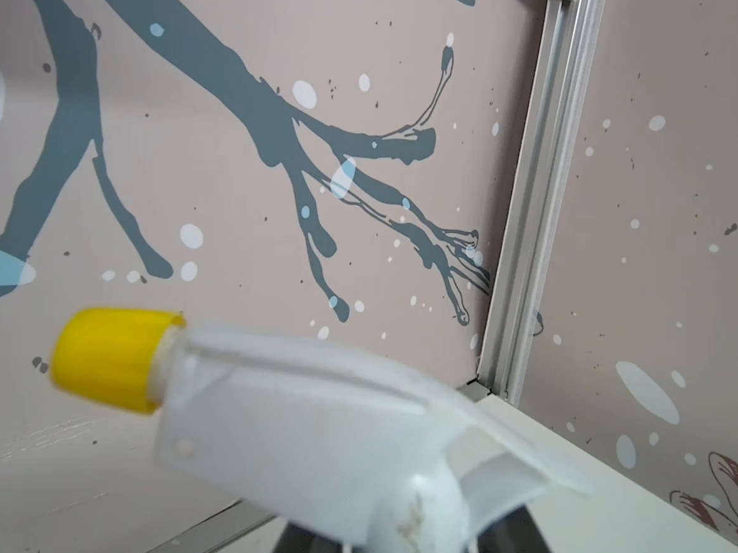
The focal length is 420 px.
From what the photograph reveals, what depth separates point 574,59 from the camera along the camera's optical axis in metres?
0.380

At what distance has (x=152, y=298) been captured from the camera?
265 millimetres

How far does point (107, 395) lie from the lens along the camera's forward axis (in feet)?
0.246

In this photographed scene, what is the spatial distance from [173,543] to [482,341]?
1.156 feet

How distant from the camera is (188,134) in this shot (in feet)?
0.826

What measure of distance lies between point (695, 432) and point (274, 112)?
1.413 feet

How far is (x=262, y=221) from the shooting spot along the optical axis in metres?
0.296

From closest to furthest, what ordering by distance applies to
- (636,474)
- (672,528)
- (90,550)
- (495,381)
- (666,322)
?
(90,550) < (672,528) < (666,322) < (636,474) < (495,381)

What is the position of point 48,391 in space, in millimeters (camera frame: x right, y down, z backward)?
(-163, 54, -243)

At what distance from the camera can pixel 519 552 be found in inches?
2.66

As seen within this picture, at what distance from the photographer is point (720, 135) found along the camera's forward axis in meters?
0.314

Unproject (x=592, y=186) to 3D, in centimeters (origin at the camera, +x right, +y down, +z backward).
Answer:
(22.6, -8.5, -39.9)

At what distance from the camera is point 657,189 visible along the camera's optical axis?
1.165 ft

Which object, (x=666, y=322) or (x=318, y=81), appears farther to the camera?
(x=666, y=322)

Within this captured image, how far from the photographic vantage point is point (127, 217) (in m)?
0.245

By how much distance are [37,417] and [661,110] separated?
1.601 ft

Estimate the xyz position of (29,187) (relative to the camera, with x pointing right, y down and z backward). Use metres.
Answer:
(-0.157, -0.040, -0.216)

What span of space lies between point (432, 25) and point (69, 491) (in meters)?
0.377

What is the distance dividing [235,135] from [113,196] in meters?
0.073

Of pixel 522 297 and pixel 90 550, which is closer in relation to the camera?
pixel 90 550

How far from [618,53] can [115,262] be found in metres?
0.434

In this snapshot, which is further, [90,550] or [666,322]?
[666,322]

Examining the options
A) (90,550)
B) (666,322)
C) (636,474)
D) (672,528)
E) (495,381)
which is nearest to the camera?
(90,550)
